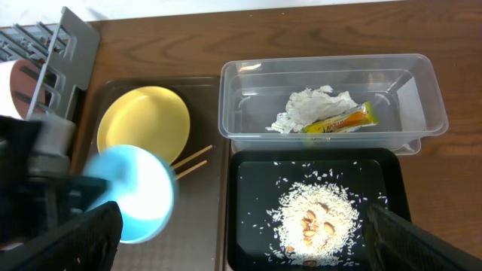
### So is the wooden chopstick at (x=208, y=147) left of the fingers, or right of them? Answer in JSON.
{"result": "left"}

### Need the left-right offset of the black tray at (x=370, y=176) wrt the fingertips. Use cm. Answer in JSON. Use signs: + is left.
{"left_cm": -22.1}

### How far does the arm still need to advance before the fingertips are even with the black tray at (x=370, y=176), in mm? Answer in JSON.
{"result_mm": 273}

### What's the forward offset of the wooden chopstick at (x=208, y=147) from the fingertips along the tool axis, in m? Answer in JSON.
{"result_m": 0.334}

